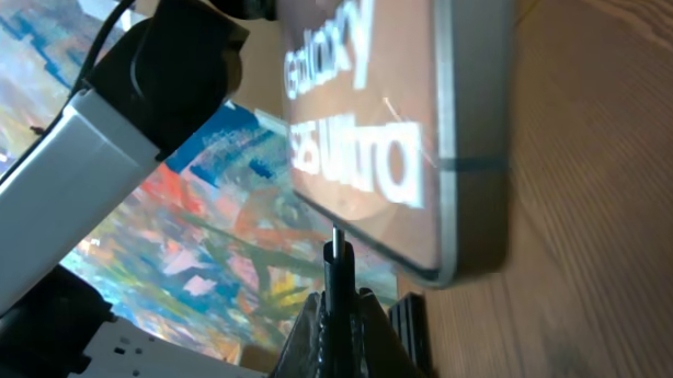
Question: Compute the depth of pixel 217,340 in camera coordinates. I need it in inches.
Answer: 61.5 in

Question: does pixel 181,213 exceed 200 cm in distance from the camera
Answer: Nope

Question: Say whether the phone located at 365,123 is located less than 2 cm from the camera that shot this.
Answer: Nope

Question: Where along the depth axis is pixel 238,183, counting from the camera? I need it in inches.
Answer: 36.6 in

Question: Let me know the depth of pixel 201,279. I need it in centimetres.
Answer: 125.5 cm

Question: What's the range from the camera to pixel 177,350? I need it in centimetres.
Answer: 30.7 cm

